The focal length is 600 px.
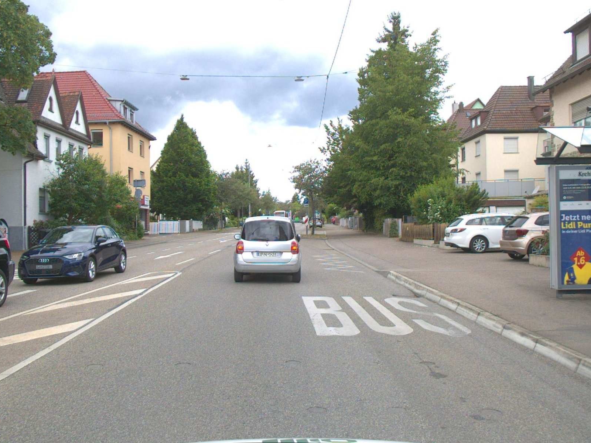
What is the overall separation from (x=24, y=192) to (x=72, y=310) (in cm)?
2497

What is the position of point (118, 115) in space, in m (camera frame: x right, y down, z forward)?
(-14.83, -8.45, 49.57)

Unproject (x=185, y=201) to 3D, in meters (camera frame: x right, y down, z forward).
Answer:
(-12.12, -2.16, 65.52)

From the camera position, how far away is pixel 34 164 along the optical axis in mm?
33494

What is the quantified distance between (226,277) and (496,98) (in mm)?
46096

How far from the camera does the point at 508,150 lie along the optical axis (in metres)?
52.4

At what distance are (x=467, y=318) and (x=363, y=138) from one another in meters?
34.9

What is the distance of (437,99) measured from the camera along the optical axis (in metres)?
41.1

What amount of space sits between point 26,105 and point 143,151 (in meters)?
21.7

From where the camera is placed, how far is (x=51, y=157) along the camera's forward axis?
35911 millimetres

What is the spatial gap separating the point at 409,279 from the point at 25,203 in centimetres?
2554

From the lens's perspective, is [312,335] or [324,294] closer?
[312,335]

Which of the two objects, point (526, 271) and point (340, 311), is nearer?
point (340, 311)

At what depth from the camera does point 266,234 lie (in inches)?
550

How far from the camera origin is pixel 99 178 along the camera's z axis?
3431 centimetres

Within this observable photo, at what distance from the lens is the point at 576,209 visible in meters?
10.2

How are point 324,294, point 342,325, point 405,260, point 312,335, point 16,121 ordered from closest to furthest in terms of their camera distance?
point 312,335
point 342,325
point 324,294
point 405,260
point 16,121

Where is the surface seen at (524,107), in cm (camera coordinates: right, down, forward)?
(2069, -979, 5441)

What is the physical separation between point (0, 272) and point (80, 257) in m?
4.13

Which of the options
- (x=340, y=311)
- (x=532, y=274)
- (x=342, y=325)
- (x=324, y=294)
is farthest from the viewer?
(x=532, y=274)

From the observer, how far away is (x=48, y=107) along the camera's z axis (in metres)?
35.7

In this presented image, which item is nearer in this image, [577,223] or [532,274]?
[577,223]

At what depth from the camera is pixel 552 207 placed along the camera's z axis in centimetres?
1030
